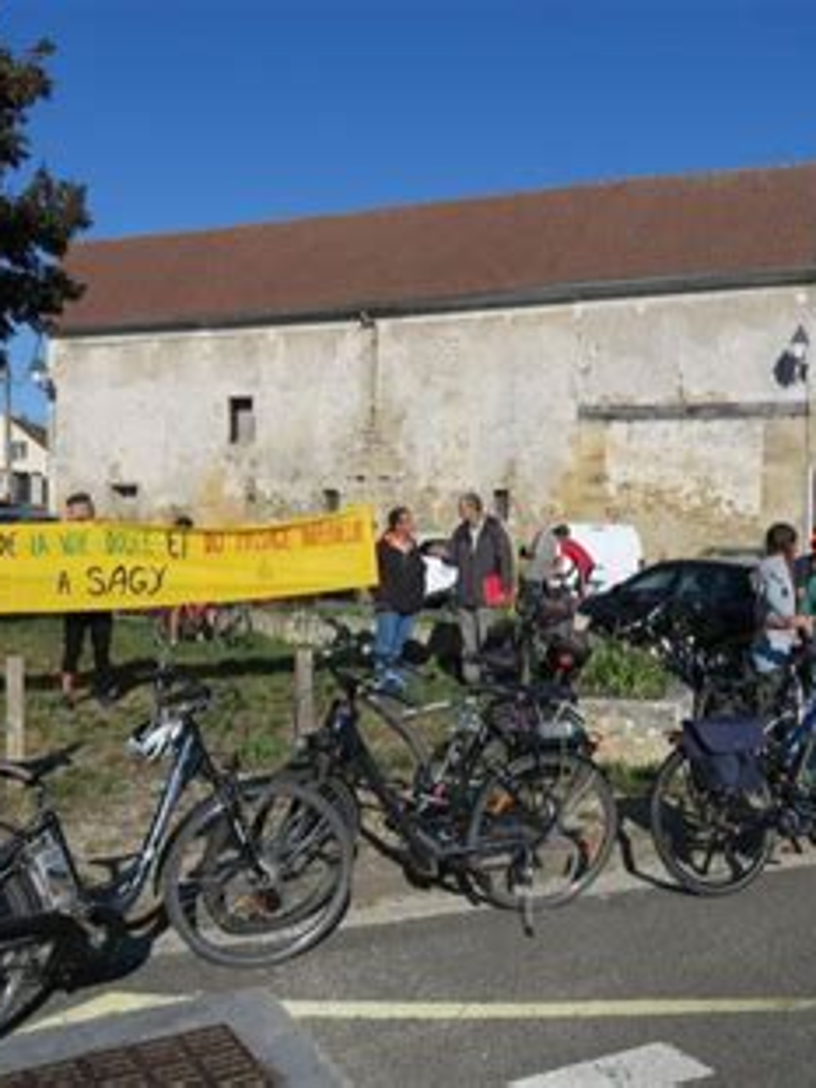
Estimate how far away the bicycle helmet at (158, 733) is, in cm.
524.2
